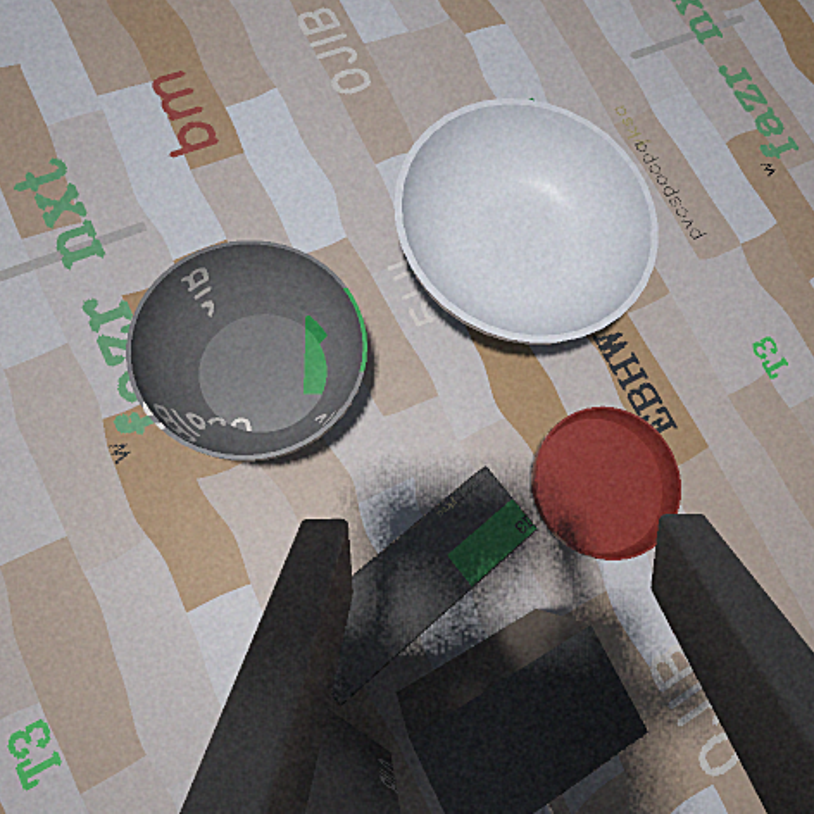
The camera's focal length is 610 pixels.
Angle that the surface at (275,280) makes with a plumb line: 27°
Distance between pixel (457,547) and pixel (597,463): 7.8cm
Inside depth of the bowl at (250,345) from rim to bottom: 3.2cm
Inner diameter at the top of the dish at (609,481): 6.1cm
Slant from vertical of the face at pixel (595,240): 54°
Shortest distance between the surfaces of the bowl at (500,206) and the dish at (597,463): 3.0cm
